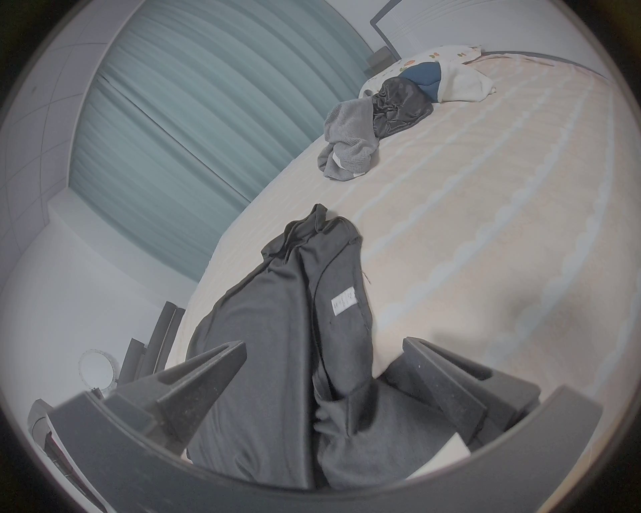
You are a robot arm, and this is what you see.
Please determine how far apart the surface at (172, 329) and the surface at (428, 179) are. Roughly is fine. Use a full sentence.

The segment joining the surface at (172, 329) and the surface at (428, 179) has a length of 2.6 metres.

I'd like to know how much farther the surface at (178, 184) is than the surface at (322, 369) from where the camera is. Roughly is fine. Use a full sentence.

The difference in camera distance, the surface at (178, 184) minus the surface at (322, 369), is 1.2 metres.

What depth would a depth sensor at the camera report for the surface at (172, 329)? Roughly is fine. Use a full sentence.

The camera is separated from the surface at (172, 329) by 1.6 metres.

